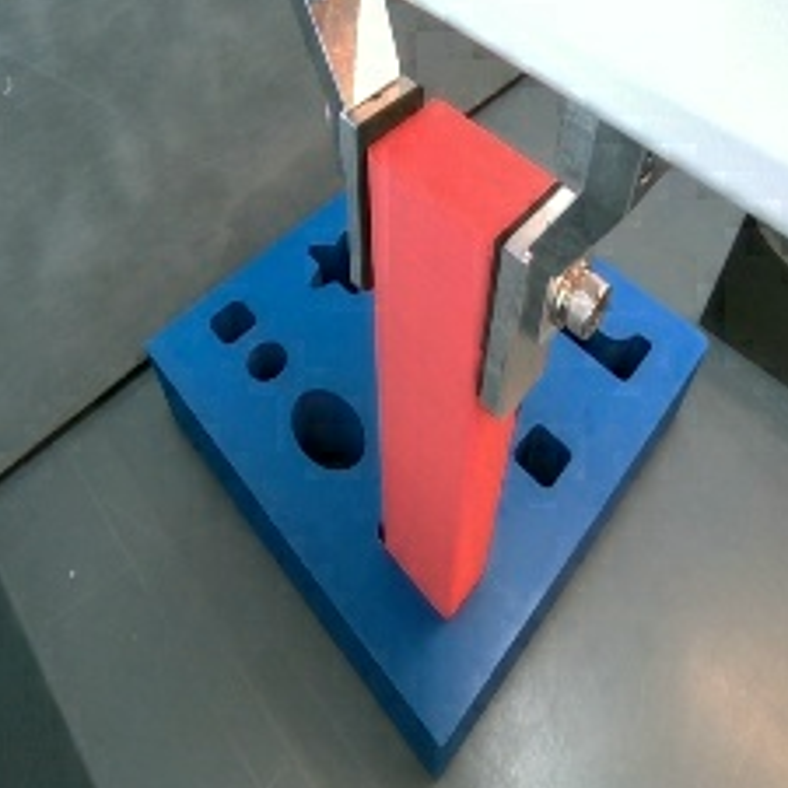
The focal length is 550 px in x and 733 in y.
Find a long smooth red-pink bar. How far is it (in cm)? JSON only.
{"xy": [443, 187], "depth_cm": 12.2}
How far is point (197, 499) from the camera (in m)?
0.319
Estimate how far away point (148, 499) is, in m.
0.319
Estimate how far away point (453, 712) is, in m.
0.215
